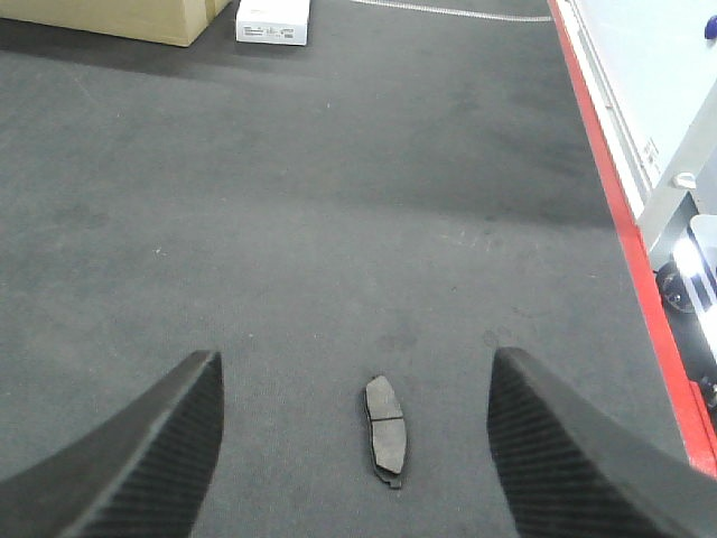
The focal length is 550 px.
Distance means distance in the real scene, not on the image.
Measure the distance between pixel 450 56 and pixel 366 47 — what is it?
16.9 centimetres

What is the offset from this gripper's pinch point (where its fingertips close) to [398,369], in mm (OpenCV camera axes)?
(43, 96, 467)

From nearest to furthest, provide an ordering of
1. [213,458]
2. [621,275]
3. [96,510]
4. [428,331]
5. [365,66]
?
1. [96,510]
2. [213,458]
3. [428,331]
4. [621,275]
5. [365,66]

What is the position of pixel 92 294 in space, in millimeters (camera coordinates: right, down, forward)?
(-300, 49, 630)

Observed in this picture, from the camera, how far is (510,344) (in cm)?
62.0

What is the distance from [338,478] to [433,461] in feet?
0.293

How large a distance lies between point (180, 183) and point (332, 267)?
264 mm

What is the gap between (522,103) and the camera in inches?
39.60

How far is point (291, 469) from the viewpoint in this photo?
505 millimetres

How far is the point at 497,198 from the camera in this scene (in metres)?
0.805

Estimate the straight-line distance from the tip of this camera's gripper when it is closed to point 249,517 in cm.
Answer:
41.5

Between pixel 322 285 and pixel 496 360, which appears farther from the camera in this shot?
pixel 322 285

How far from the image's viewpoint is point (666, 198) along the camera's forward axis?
752 mm

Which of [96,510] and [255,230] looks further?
[255,230]

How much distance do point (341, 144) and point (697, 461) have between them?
617mm

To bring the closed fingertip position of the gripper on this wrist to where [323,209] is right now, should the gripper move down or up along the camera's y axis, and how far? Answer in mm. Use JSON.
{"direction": "up", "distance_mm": 87}

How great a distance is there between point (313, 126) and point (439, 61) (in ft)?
1.144

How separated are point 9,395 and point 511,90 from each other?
912mm

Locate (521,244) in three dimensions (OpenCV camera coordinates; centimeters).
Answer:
(21.7, -0.8, 73.8)

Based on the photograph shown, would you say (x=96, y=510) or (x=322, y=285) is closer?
(x=96, y=510)

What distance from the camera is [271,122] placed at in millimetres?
905

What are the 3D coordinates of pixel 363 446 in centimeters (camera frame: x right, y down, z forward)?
(0.5, 18.5, 52.4)

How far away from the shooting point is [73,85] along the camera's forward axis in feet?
3.082

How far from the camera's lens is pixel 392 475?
0.504m

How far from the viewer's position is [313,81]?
1010 millimetres

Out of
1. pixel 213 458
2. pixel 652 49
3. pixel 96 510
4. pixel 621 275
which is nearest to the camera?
pixel 96 510

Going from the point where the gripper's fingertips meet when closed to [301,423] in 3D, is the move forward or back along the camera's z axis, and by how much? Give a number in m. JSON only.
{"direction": "forward", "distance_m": 0.416}
